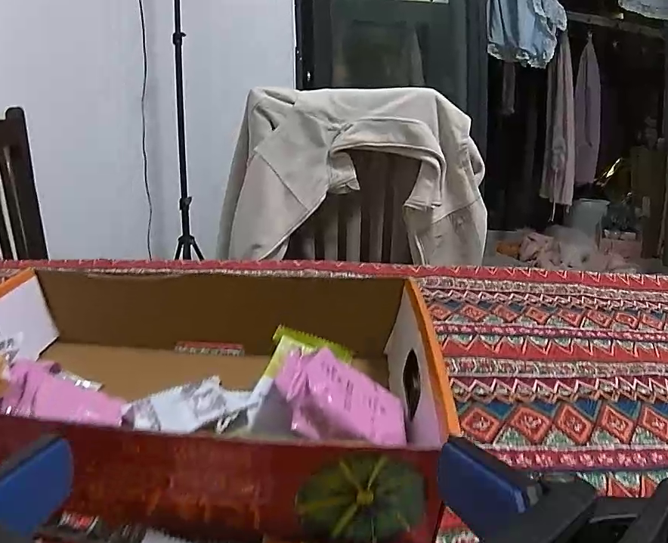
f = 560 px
camera range to the worktop seen at x=596, y=353 ... 18.6 inches
point x=328, y=7-the cardboard box seen at x=165, y=466 closer to camera ... The cardboard box seen at x=165, y=466
farther item, point x=100, y=528 vs point x=474, y=257 ... Point x=474, y=257
range to point x=386, y=154 ... 47.3 inches
point-to-point distance the cardboard box seen at x=165, y=466–the worktop seen at x=596, y=353 ... 15.8 inches
point x=505, y=201 distance from lens ... 132.1 inches
greater camera distance (point x=341, y=513, the jacket seen at x=300, y=153) ... The jacket seen at x=300, y=153
